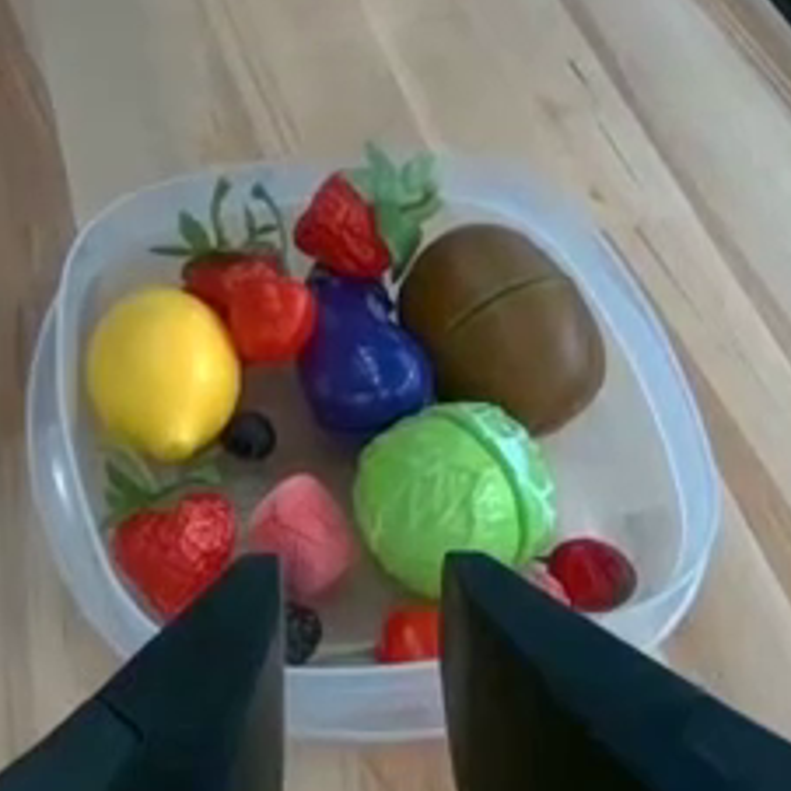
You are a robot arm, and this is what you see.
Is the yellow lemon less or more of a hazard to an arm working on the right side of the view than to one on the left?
less
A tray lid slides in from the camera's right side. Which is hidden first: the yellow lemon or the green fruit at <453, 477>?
the green fruit
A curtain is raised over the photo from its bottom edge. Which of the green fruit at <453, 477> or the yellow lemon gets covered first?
the green fruit
